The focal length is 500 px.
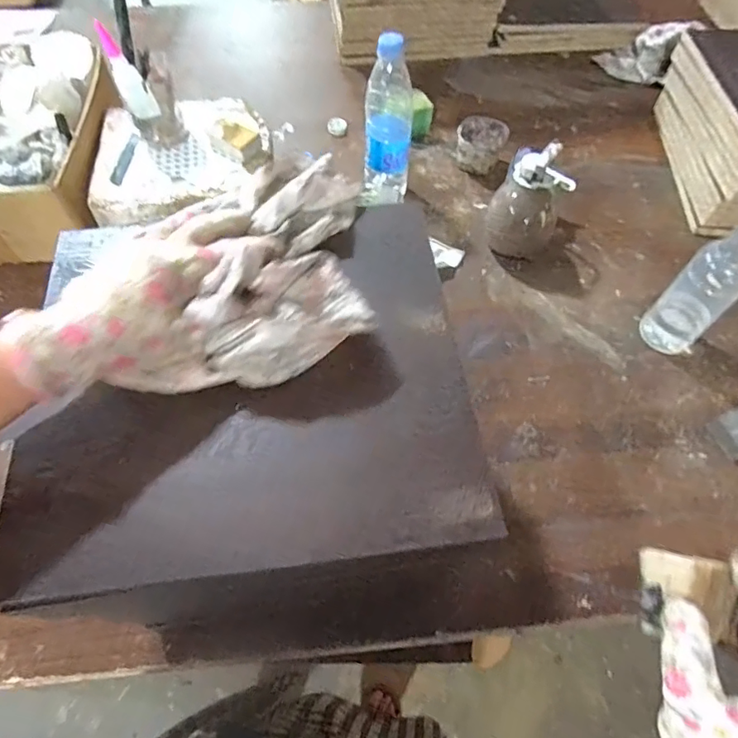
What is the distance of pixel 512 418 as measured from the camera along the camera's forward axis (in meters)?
0.595

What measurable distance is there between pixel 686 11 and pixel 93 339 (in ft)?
4.395

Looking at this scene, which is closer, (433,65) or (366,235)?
(366,235)

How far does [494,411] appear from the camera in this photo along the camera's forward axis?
597 millimetres

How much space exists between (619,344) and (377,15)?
0.688 meters

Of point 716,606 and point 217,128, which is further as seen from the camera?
point 217,128

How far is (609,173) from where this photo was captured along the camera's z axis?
815mm

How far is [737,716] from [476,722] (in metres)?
1.043

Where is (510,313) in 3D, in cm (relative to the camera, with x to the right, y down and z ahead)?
(18.9, -7.4, 67.6)

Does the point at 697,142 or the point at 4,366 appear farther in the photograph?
the point at 697,142

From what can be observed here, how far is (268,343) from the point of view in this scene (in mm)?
296

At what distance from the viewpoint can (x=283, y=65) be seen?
1.046m

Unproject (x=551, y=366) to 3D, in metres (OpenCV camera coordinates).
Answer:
(0.230, -0.002, 0.633)

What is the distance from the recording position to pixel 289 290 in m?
0.344

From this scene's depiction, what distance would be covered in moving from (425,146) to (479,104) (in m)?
0.144

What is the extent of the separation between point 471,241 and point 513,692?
99.6 cm

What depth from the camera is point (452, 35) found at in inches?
36.78

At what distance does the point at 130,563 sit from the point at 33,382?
0.109 metres

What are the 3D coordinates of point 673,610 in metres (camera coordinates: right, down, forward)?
(0.169, 0.134, 0.273)

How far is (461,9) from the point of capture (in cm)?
89.8

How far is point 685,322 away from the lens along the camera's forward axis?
64.9cm

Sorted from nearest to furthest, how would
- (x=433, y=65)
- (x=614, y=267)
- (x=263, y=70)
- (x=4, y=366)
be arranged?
(x=4, y=366) → (x=614, y=267) → (x=433, y=65) → (x=263, y=70)

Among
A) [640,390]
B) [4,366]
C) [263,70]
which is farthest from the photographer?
[263,70]
